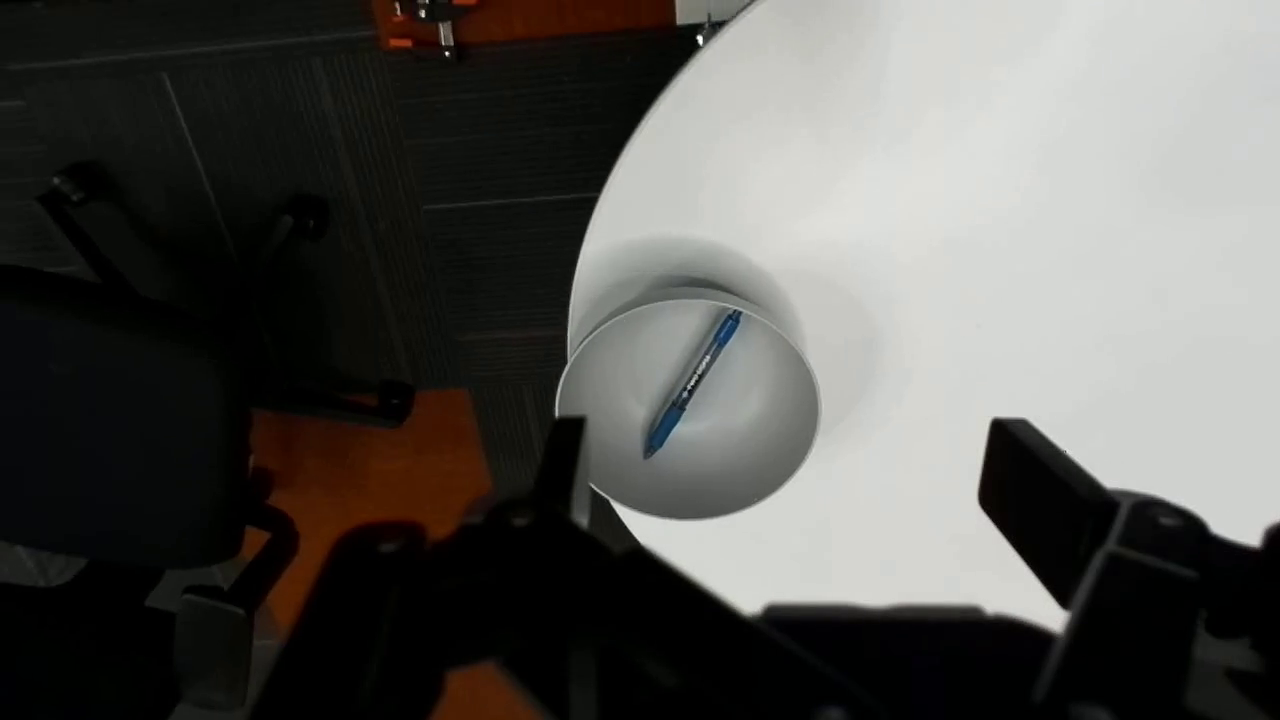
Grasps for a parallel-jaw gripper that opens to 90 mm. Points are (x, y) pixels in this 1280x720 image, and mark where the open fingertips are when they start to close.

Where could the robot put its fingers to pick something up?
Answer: [[665, 367], [726, 365]]

